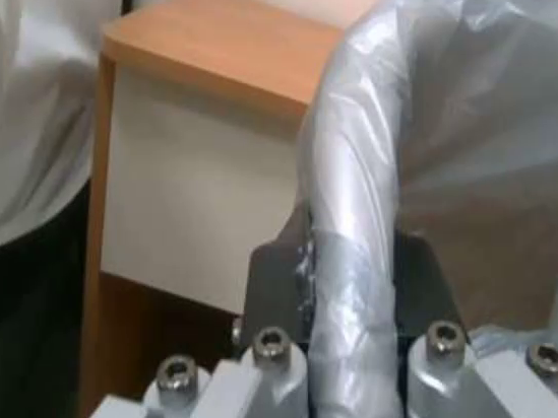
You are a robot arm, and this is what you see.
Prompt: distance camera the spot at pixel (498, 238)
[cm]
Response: about 17.4 cm

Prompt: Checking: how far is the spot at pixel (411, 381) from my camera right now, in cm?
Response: about 9.4 cm

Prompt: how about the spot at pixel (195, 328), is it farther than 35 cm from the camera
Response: yep

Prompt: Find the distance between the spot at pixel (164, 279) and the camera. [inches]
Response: about 17.9 in

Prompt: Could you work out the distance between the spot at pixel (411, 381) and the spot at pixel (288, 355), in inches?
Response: about 0.9 in

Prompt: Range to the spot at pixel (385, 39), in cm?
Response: about 11.6 cm

